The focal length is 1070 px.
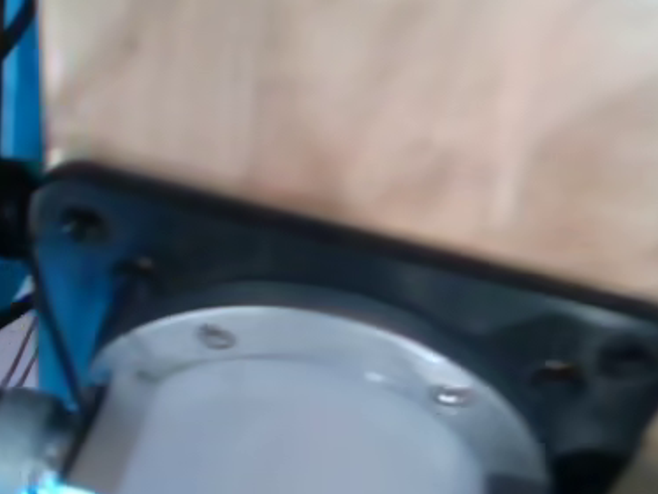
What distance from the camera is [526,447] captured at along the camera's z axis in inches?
9.82

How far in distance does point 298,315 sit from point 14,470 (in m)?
0.075

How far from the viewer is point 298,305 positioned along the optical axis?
0.770ft

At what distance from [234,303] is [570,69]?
89 mm

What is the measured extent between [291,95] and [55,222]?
0.215ft

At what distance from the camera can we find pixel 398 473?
233 millimetres

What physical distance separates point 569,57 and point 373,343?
2.99 inches

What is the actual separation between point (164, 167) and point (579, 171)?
8.7 cm

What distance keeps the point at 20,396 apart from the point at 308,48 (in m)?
0.112

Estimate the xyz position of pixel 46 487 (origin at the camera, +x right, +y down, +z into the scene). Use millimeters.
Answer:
(-64, 55, 244)

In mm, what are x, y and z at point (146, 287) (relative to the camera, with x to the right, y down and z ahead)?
(-42, 9, 249)

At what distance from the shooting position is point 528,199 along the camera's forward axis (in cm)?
21.9

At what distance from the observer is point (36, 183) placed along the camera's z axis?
0.816ft

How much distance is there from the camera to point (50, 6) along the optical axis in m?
0.209

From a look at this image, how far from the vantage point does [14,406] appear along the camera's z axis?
0.250 meters

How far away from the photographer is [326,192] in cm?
22.8

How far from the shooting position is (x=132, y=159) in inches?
9.13

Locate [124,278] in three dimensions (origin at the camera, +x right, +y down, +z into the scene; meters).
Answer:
(-0.048, 0.007, 0.248)
